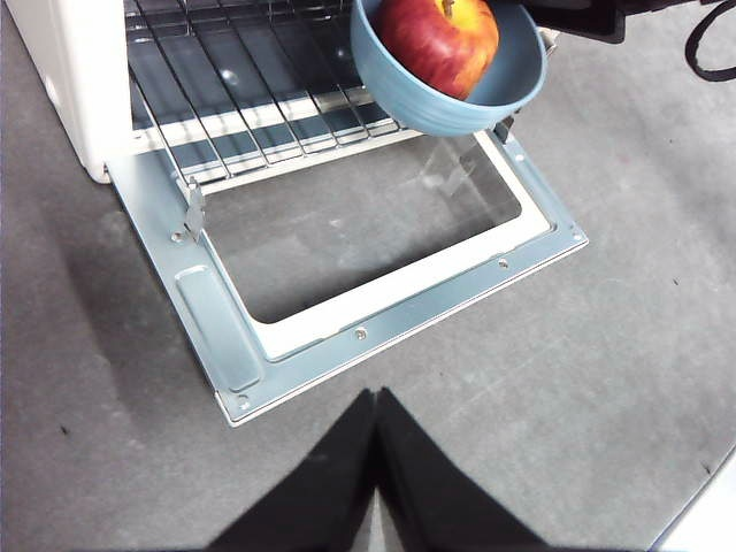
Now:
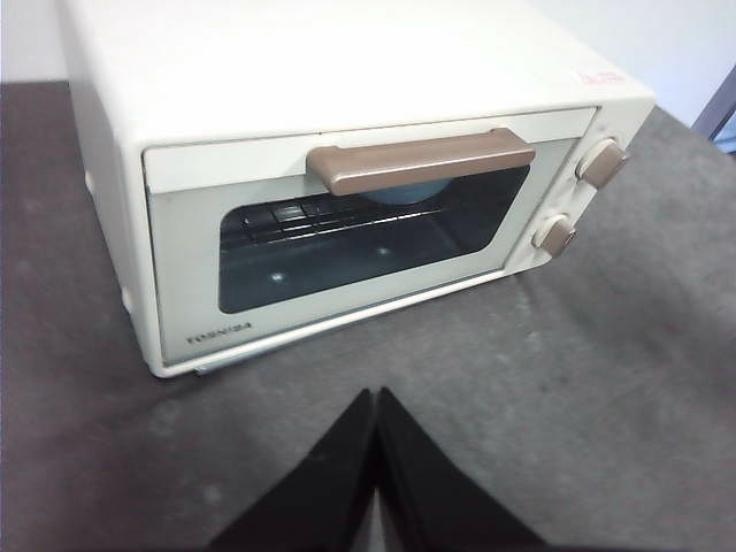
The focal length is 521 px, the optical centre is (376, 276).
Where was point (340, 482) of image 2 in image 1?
on the gripper
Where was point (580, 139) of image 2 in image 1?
out of view
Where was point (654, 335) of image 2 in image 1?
[607, 167]
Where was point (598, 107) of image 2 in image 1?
out of view
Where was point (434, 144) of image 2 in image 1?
out of view
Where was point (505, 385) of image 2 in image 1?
[463, 211]
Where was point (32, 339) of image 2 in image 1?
out of view
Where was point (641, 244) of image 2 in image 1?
[608, 73]
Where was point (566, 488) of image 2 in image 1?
[510, 305]
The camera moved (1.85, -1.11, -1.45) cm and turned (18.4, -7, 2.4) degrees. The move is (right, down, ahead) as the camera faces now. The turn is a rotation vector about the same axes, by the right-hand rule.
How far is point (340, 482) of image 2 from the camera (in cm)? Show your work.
Same point in image 1: it moves with the camera, so can't triangulate
Depth: about 8.1 cm
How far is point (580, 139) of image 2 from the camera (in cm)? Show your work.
Same point in image 1: out of view, so can't triangulate
Depth: about 37.1 cm
